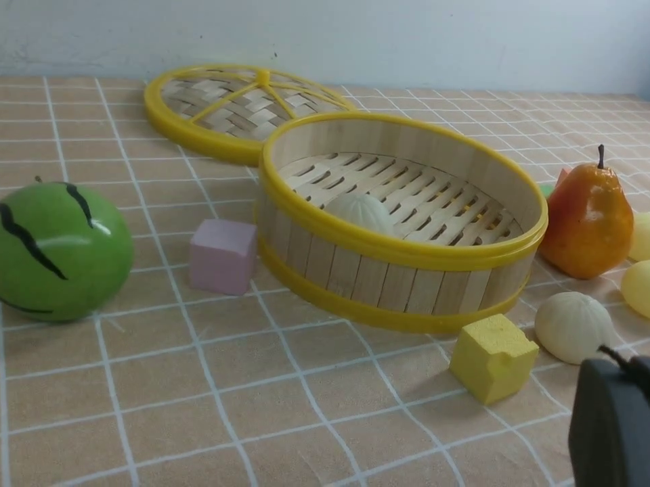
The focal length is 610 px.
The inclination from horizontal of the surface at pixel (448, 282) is 87°.
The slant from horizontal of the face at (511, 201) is 77°.
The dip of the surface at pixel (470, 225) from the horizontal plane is 3°.
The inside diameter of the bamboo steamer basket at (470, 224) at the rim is 21.3 centimetres.
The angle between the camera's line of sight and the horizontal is 32°.
